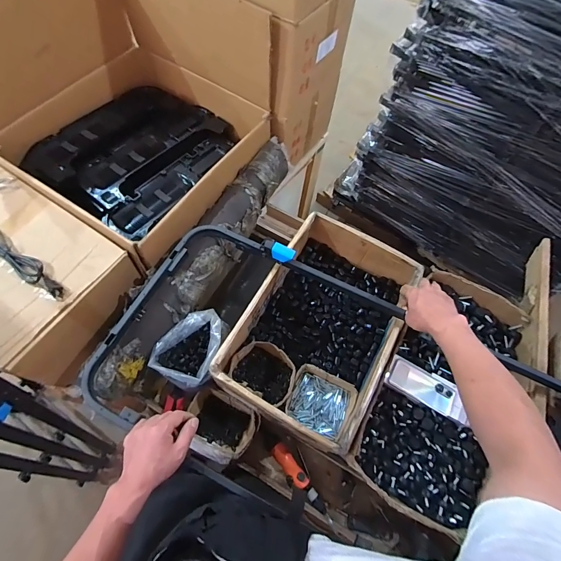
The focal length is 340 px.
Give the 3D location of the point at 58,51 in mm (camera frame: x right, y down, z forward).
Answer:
(-595, -614, 906)

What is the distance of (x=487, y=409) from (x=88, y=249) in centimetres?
84.3

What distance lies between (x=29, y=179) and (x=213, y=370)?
2.221 ft

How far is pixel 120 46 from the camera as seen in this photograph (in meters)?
1.059

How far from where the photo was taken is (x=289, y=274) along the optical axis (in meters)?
1.010

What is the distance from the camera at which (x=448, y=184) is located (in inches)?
58.31

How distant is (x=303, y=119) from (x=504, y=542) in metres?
1.116

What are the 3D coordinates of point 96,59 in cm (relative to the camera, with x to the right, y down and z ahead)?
(-54.9, -65.9, 100.5)

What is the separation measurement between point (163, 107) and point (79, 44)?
25.7cm

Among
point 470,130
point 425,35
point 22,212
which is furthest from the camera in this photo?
point 470,130

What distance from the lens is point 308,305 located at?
3.196ft

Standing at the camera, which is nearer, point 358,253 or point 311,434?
point 311,434

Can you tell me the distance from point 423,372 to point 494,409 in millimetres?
407

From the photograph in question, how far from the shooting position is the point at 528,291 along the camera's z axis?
3.154 feet

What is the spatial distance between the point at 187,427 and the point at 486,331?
2.693 feet

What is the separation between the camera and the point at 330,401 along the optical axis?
862 millimetres

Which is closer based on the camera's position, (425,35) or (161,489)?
(161,489)

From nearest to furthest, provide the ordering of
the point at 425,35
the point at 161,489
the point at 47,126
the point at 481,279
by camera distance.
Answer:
the point at 161,489
the point at 47,126
the point at 425,35
the point at 481,279

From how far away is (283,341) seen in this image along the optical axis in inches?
36.79

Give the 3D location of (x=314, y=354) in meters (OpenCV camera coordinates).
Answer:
(0.093, 0.203, 0.920)

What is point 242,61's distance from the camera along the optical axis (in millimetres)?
1042

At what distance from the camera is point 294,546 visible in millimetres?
372

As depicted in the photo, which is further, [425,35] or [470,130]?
[470,130]
